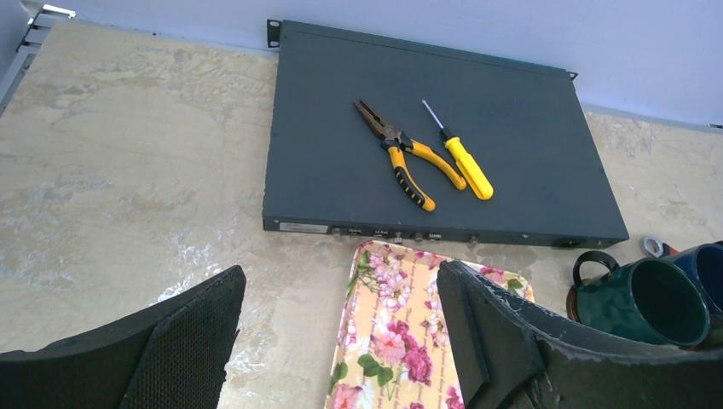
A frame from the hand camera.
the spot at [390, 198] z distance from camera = 0.398 m
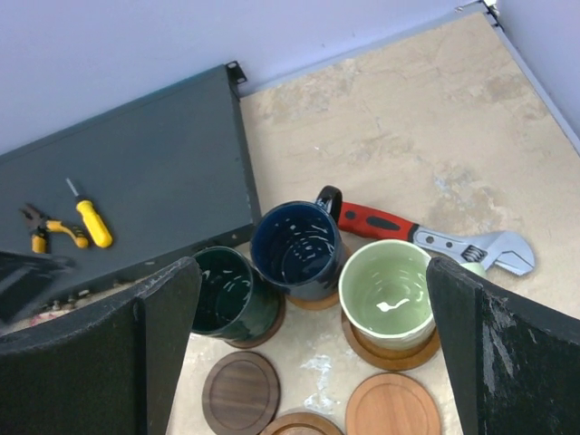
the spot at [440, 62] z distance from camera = 0.539 m
